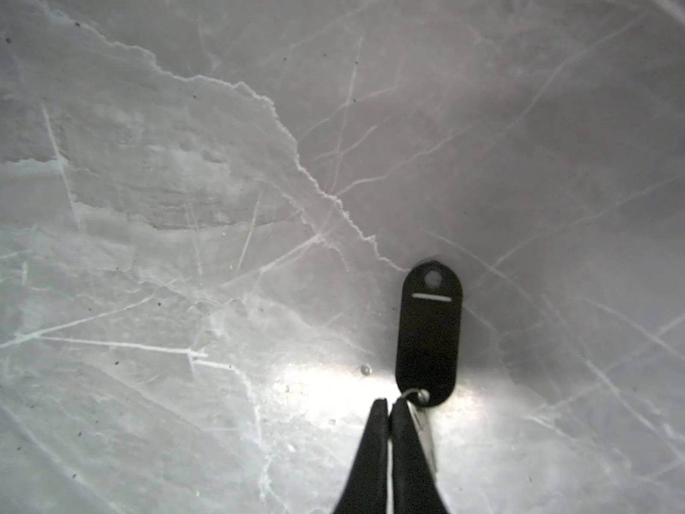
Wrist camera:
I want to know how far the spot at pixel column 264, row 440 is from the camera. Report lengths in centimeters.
13.6 cm
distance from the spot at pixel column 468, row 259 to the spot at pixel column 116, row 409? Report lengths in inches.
6.8 in
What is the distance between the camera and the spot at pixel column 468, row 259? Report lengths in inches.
3.9 in
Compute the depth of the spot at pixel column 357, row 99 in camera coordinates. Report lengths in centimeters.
10.3 cm
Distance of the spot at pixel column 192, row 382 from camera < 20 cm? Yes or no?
yes
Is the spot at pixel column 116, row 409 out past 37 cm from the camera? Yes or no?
no
